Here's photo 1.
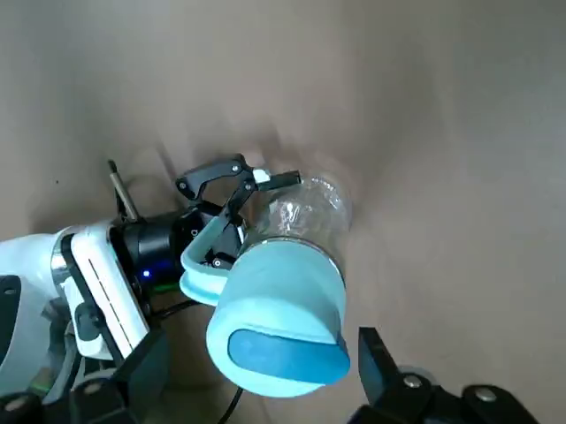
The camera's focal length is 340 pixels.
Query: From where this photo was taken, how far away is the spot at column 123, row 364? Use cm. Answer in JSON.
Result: {"value_cm": 11.3}
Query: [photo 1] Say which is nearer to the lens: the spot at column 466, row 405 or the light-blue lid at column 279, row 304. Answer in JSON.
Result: {"value": "spot at column 466, row 405"}
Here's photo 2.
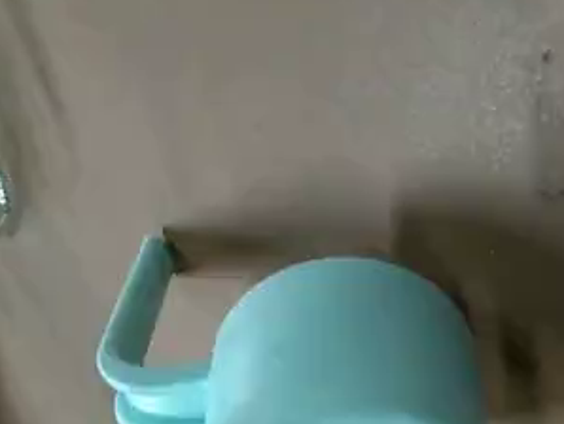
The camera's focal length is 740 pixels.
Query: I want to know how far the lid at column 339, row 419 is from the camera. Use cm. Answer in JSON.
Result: {"value_cm": 13.4}
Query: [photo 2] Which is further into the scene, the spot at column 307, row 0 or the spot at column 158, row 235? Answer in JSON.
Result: {"value": "spot at column 158, row 235"}
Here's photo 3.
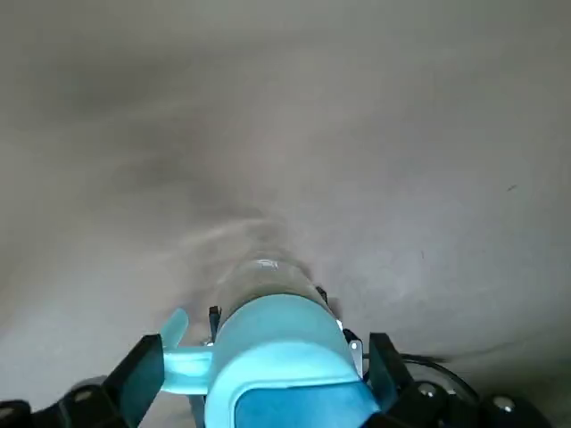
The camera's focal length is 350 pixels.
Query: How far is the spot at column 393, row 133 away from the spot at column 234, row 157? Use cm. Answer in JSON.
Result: {"value_cm": 14.1}
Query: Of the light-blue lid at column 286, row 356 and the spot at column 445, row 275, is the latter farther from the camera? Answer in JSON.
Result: {"value": true}
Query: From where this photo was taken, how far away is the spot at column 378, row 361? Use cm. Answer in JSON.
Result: {"value_cm": 12.0}
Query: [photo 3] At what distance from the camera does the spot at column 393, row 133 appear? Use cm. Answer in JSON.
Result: {"value_cm": 30.3}
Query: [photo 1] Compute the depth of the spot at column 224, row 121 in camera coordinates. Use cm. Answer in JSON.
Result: {"value_cm": 33.0}
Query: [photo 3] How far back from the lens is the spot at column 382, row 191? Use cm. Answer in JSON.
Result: {"value_cm": 31.3}
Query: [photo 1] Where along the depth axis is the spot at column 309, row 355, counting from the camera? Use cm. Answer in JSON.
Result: {"value_cm": 14.0}
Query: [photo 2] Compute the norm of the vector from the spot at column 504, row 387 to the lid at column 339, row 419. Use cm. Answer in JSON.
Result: {"value_cm": 6.1}
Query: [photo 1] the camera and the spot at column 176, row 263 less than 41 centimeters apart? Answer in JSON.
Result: {"value": true}
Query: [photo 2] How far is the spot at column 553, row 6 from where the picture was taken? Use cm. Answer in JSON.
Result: {"value_cm": 12.8}
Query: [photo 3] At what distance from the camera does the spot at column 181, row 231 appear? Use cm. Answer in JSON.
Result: {"value_cm": 30.9}
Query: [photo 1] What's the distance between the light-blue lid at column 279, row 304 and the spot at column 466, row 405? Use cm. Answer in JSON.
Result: {"value_cm": 7.1}
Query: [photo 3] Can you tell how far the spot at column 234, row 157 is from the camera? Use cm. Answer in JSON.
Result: {"value_cm": 29.9}
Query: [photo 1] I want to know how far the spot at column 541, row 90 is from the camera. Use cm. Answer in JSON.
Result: {"value_cm": 28.4}
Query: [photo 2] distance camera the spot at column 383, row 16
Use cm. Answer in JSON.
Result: {"value_cm": 15.7}
